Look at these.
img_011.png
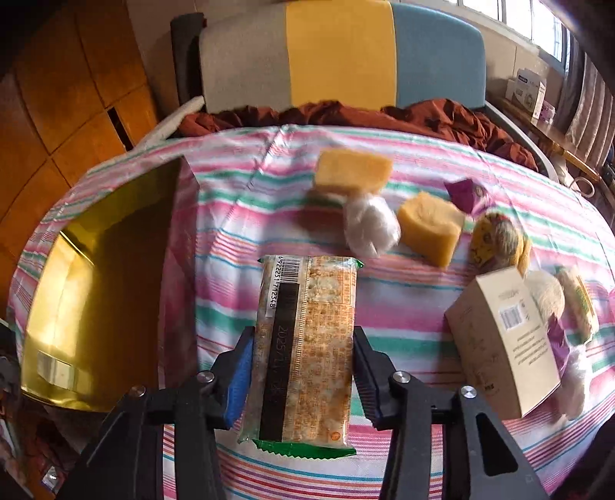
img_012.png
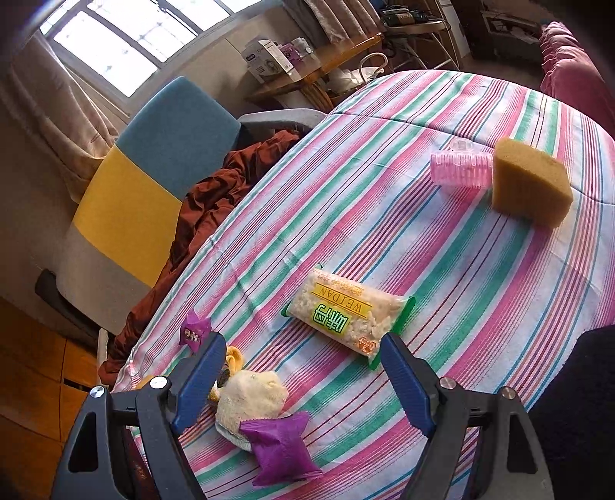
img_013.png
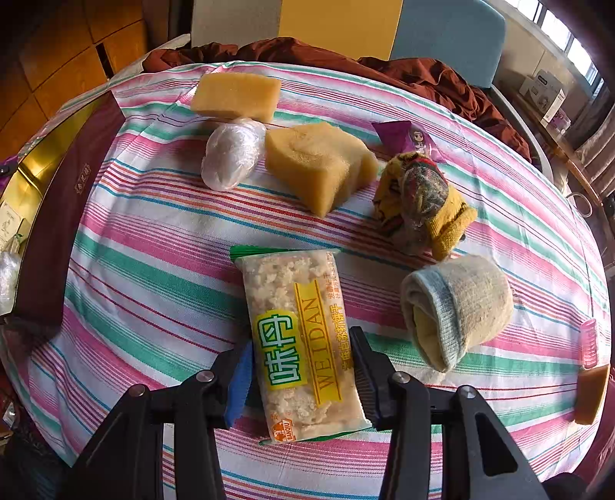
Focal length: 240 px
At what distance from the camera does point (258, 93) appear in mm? 133
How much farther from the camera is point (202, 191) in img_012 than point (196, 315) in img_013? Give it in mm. 398
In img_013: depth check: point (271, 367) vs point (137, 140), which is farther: point (137, 140)
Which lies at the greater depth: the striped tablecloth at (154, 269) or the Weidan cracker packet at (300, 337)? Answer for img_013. striped tablecloth
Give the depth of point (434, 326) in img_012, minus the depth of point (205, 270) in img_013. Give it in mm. 20
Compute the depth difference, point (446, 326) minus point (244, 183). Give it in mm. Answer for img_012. -401
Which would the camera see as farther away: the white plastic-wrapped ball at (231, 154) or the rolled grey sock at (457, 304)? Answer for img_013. white plastic-wrapped ball
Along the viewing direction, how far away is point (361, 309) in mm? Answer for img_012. 172
